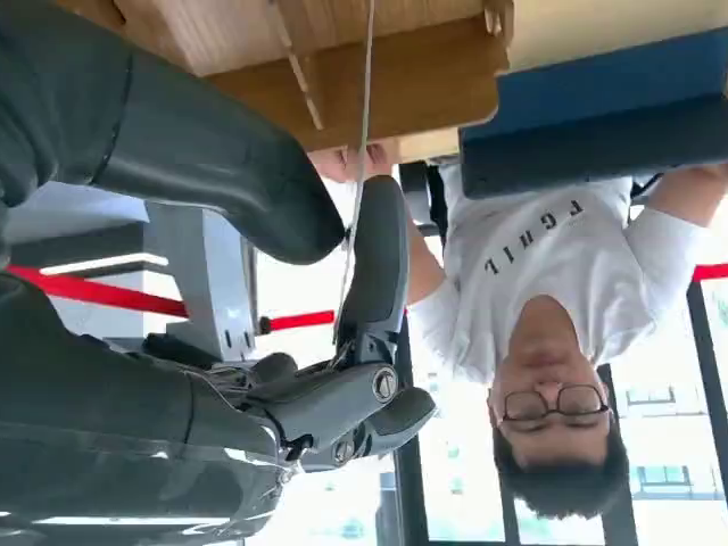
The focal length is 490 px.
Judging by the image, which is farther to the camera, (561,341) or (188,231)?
(188,231)

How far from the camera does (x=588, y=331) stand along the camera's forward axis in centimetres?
83.4

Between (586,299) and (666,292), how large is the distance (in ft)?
0.396

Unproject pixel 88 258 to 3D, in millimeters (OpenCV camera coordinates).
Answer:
(-1847, -95, 3224)

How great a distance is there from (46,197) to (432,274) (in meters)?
2.693

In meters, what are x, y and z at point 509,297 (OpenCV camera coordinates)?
(0.262, 0.044, 0.898)

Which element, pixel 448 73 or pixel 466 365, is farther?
pixel 466 365

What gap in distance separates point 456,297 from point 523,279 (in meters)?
0.128

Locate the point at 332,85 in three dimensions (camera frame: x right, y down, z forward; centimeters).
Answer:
(-1.9, -11.4, 30.0)

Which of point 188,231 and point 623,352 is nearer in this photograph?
point 623,352

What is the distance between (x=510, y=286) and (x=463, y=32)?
26.40 inches

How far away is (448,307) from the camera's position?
3.071 feet

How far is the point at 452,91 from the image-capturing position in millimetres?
285

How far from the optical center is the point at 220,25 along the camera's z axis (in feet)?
0.896

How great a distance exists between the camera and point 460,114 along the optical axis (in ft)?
0.924

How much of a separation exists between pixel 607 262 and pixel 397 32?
0.682 metres

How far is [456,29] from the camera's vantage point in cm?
28.4

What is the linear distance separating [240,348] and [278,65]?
1170mm

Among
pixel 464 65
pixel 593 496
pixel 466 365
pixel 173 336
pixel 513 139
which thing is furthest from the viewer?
pixel 173 336

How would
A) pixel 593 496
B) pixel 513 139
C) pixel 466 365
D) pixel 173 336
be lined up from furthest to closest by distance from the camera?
pixel 173 336
pixel 466 365
pixel 593 496
pixel 513 139

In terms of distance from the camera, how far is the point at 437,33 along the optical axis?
286 millimetres

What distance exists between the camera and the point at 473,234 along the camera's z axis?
0.968 m

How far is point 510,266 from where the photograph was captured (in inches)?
35.73
